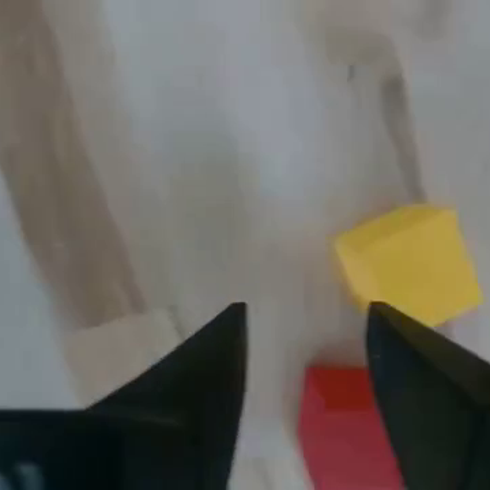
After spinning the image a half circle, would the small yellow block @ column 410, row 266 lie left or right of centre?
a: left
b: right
a: left
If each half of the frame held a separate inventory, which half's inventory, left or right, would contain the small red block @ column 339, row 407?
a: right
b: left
a: right
